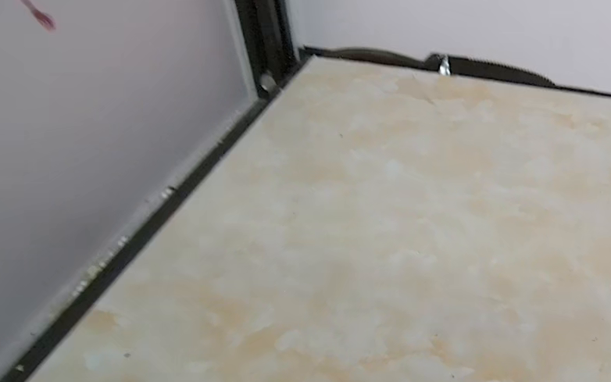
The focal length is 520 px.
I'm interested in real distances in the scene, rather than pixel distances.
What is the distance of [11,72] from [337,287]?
19.3 cm

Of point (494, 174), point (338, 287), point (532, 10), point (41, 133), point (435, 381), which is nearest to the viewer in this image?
point (435, 381)

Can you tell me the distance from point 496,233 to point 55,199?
0.242 m

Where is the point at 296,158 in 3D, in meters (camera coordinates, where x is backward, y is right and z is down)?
(-0.349, -0.002, -0.018)

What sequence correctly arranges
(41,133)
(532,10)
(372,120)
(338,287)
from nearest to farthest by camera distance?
(338,287) → (41,133) → (372,120) → (532,10)

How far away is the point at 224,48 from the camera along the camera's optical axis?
46.6 centimetres

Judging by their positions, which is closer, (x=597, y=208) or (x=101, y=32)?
(x=597, y=208)

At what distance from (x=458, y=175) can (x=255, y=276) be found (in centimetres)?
13.2

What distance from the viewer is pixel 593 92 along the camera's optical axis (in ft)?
1.364

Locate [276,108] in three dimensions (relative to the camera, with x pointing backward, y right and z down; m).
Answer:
(-0.399, -0.015, -0.052)

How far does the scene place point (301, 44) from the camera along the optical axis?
0.511m

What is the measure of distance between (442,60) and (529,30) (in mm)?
76

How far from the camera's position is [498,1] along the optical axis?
16.48 inches

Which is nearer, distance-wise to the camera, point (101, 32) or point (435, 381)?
point (435, 381)

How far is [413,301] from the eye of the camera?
246 millimetres

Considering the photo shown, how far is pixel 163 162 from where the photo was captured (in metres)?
0.408

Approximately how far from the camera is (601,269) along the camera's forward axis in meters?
0.240

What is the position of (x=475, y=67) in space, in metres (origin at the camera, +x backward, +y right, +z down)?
(-0.446, 0.144, -0.100)

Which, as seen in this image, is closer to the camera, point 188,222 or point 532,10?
point 188,222

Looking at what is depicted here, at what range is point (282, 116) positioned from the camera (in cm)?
39.0

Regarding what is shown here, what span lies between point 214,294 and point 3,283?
0.114m

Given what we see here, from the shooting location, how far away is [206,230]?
0.307 metres

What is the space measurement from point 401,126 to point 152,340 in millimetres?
199
